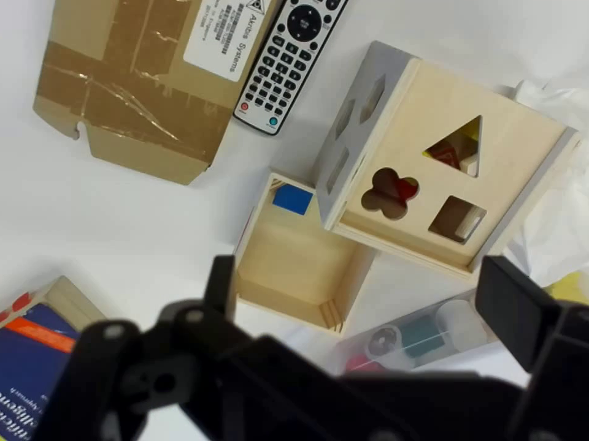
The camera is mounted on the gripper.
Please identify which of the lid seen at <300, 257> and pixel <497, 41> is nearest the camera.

pixel <497, 41>

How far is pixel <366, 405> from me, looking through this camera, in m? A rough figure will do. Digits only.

0.08

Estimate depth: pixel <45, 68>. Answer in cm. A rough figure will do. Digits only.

35

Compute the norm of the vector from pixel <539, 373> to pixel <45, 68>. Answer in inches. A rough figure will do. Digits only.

15

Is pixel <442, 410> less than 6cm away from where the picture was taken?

nope

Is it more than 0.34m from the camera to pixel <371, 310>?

yep

